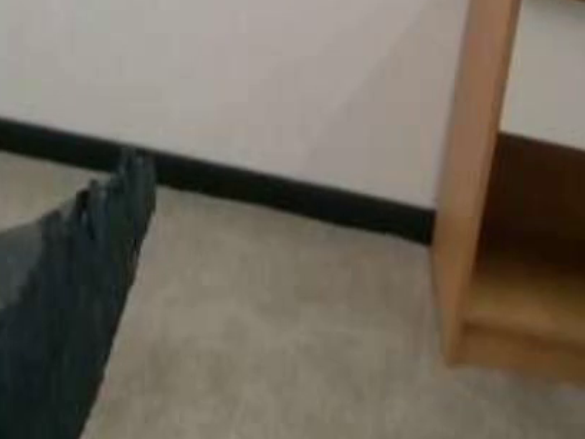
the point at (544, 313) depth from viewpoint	1007 mm
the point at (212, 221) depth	1241 mm
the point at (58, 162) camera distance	1322 mm
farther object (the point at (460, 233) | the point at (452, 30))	the point at (452, 30)
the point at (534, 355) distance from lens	994 mm
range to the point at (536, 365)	998 mm
